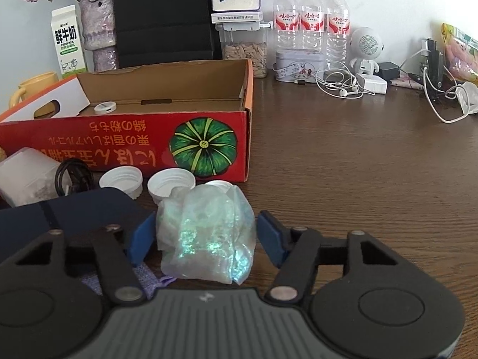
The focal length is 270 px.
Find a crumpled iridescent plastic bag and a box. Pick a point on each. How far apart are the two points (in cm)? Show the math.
Crumpled iridescent plastic bag: at (207, 231), depth ≈ 12.2 cm
Box: at (121, 138), depth ≈ 23.4 cm
Gap across the image ≈ 9.2 cm
Depth gap = 23.4 − 12.2 = 11.2 cm
Straight-line distance = √(gap across the image² + depth gap²) = √(9.2² + 11.2²) = 14.5 cm
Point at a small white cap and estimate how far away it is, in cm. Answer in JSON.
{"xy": [104, 107], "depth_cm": 43.2}
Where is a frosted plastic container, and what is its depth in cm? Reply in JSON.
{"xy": [26, 178], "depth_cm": 20.3}
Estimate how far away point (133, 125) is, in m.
0.224
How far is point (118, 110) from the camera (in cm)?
44.0
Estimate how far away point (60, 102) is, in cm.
39.9
